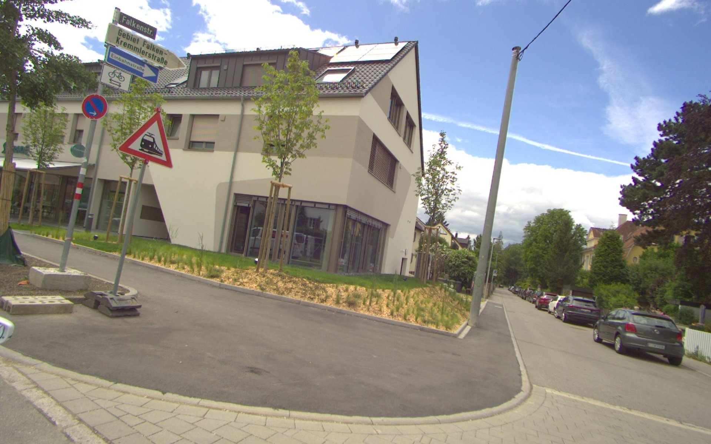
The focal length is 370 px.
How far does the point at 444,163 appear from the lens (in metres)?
15.3

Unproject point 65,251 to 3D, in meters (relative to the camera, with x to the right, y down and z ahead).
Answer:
(-8.45, 0.54, 10.58)

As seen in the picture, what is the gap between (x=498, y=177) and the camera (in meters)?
12.1

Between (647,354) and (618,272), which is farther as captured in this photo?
(618,272)

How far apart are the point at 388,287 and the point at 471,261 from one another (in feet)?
88.8

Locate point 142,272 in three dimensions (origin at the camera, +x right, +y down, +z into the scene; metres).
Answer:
(-5.31, 0.97, 9.06)

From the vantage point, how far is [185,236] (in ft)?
56.6

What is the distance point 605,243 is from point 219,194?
157ft

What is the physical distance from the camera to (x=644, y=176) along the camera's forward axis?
3257 centimetres

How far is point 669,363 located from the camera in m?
11.5

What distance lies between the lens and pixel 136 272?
8.97 meters

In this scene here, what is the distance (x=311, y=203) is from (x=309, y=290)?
6.25m

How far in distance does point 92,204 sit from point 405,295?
60.1 feet

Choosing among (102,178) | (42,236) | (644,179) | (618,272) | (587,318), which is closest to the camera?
(42,236)

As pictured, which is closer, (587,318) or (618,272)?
(587,318)

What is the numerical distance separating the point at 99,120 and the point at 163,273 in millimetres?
4447

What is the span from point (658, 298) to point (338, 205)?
37615 millimetres

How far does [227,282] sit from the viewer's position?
8937 millimetres

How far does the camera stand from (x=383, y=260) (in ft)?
66.8

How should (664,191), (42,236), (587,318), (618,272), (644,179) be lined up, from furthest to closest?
1. (618,272)
2. (644,179)
3. (664,191)
4. (587,318)
5. (42,236)

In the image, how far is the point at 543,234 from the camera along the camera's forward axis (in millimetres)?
66315

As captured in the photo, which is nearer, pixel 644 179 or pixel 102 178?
pixel 102 178

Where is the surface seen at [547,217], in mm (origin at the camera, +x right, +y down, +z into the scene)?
(35388, -2527, 67817)
